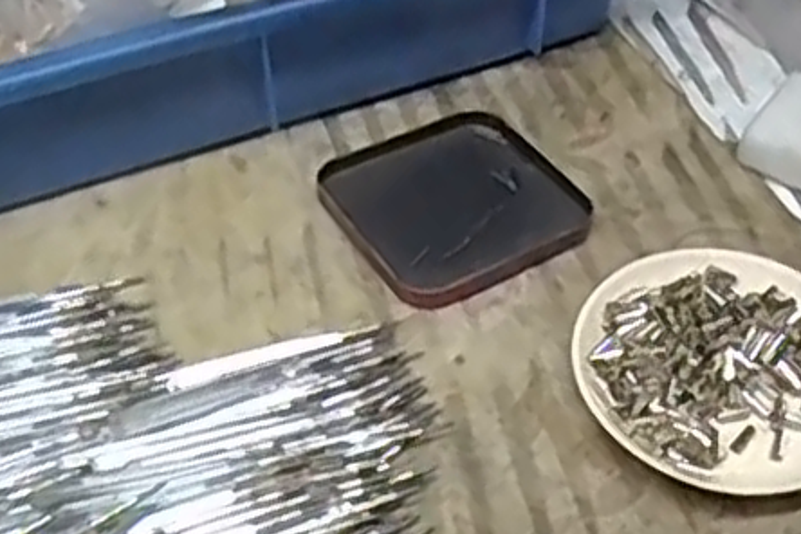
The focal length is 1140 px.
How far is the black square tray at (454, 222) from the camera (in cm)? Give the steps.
Opposite edges: (357, 249), (547, 158)
Physical size ~ 9.8 cm
Apparent size = sqrt((547 - 357)**2 + (249 - 158)**2) = 211 px
Depth = focal length * physical size / apparent size = 1140 * 9.8 / 211 = 52.9 cm
